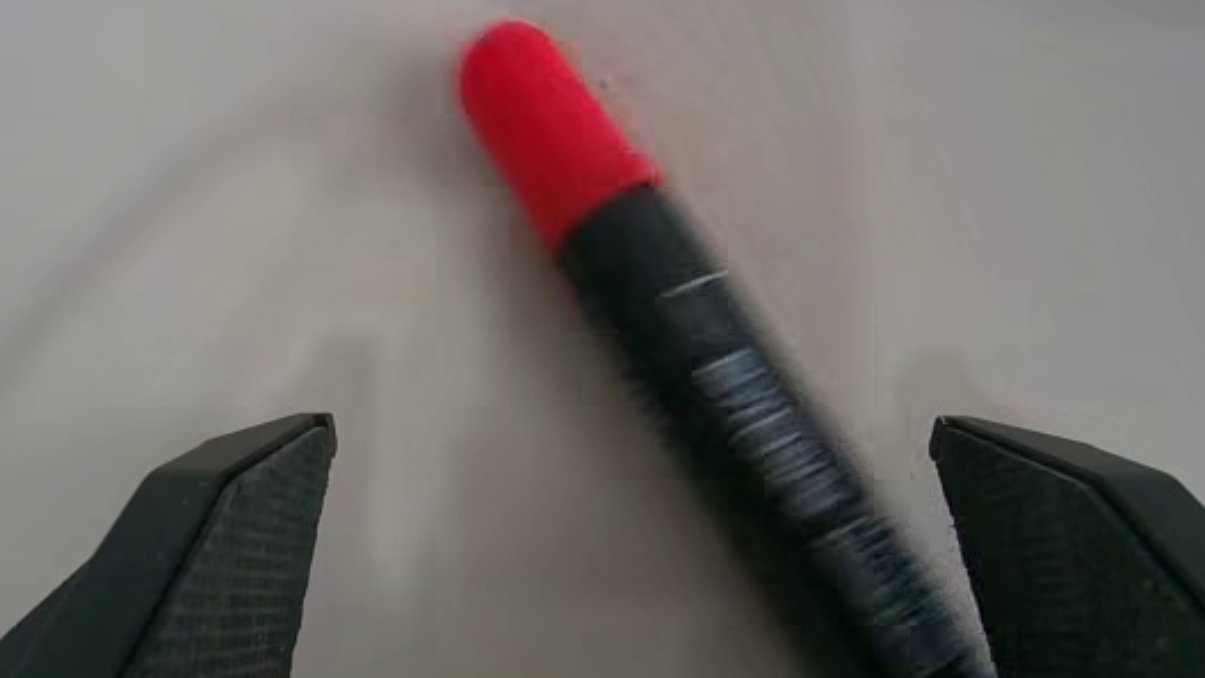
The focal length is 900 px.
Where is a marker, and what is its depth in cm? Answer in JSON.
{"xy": [863, 619], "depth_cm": 9.7}
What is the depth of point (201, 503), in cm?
7.1
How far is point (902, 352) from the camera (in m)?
0.118
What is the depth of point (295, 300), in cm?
12.1
